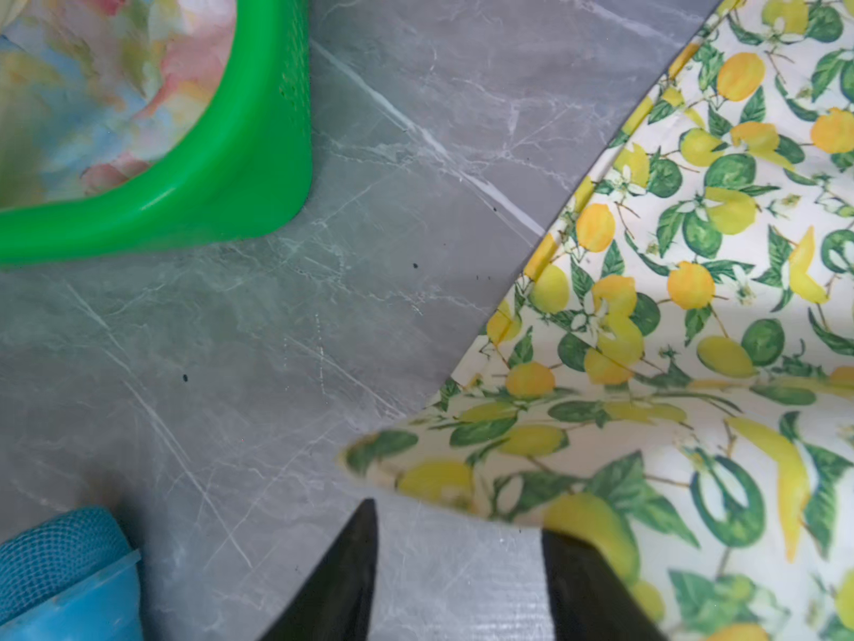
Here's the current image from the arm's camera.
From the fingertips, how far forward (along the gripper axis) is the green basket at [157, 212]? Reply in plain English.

Moving straight along its axis, the tool tip reaches the level of the green basket at [157, 212] after 4.5 cm.

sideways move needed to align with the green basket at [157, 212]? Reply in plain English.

Relative to the jaws, the side-to-side position of the green basket at [157, 212] is 9.0 cm to the left.

